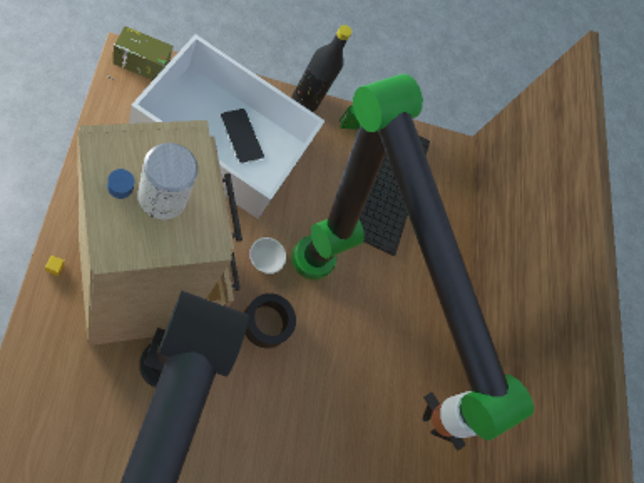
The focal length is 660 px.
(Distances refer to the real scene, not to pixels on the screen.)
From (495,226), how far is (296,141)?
528 millimetres

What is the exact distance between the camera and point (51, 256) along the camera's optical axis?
135.4 centimetres

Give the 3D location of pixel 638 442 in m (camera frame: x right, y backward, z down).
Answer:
(1.159, -2.652, 0.734)

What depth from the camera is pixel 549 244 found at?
56.26 inches

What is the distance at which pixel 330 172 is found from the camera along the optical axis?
1.680m

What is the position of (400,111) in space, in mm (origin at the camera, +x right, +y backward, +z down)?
(127, -1079, -212)

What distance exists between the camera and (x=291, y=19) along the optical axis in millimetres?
2823

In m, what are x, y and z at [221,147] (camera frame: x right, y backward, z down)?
(-0.246, -1.601, -0.230)

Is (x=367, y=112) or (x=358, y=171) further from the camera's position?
(x=358, y=171)

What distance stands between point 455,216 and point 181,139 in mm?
941

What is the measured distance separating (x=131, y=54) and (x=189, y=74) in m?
0.168

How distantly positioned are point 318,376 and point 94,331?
51.0cm

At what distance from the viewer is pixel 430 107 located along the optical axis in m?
2.895

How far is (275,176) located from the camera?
5.323ft

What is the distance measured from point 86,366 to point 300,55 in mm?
1819

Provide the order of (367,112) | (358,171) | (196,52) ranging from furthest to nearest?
(196,52)
(358,171)
(367,112)

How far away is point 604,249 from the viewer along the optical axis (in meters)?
1.265

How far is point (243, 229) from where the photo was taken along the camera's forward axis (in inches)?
61.04

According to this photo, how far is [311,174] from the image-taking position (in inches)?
65.41

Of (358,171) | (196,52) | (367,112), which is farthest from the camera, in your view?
(196,52)

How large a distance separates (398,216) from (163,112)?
0.641 metres

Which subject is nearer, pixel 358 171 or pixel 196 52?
pixel 358 171

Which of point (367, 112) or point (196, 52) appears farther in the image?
point (196, 52)
